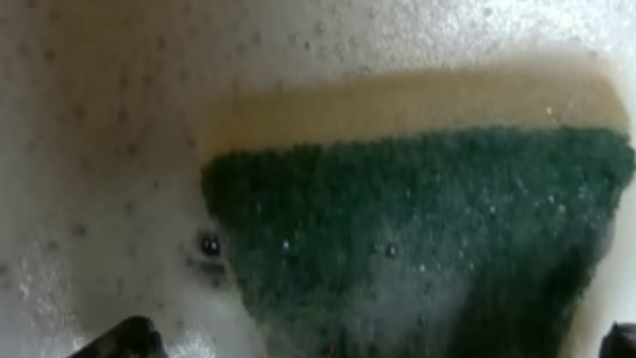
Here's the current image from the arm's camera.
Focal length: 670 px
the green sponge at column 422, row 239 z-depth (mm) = 89
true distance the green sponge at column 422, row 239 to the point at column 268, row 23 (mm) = 36
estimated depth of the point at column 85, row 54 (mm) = 93
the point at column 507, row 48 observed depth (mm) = 93
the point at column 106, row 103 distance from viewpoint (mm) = 96
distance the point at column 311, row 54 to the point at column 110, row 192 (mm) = 35
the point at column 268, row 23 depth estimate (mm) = 92
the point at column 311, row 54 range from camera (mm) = 93
